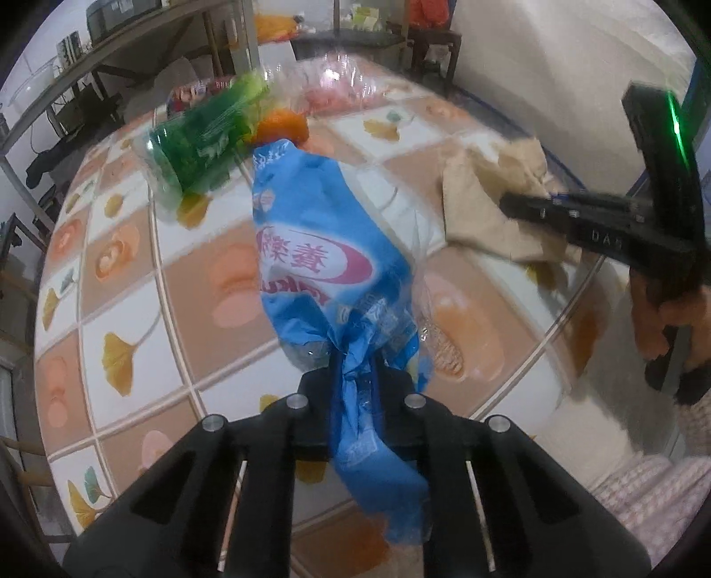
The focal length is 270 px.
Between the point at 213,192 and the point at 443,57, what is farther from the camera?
the point at 443,57

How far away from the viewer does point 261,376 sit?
0.458ft

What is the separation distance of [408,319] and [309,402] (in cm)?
6.1

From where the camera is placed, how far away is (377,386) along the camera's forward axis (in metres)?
0.09

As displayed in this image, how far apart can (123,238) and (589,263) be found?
43.6 centimetres

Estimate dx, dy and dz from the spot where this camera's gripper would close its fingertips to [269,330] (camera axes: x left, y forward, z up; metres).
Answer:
(0.051, 0.022, 0.007)

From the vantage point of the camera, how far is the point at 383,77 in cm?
34.2

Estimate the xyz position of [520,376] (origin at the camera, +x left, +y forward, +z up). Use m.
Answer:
(-0.102, 0.141, -0.058)

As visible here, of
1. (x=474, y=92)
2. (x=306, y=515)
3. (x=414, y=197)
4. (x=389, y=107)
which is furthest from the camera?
(x=474, y=92)

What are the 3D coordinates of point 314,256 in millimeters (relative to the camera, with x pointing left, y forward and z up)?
(17, 110, 11)

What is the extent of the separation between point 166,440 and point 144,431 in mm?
19

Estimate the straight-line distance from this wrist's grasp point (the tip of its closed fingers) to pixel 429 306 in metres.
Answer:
0.06

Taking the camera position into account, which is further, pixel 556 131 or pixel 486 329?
pixel 556 131

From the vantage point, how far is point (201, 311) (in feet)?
0.51

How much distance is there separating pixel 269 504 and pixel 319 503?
9.2cm

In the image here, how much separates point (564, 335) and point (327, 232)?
0.582 ft

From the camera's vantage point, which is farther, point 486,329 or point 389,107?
point 389,107

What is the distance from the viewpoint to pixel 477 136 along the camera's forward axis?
10.24 inches

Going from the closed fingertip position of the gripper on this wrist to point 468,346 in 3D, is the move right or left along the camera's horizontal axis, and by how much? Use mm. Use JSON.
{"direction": "right", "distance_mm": 67}

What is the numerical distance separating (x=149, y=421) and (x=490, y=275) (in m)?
0.25

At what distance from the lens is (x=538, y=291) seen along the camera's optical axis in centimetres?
16.9

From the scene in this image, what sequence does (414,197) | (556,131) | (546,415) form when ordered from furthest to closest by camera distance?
1. (556,131)
2. (414,197)
3. (546,415)

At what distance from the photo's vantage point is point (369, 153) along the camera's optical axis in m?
0.23

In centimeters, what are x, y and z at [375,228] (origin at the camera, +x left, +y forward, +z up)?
(-0.8, 11.3, 2.3)

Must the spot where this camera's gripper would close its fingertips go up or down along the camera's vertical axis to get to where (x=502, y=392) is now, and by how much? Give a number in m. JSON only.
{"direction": "down", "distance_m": 0.030}

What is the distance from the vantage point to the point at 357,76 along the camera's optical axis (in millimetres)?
317

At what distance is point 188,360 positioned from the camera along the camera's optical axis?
0.460ft
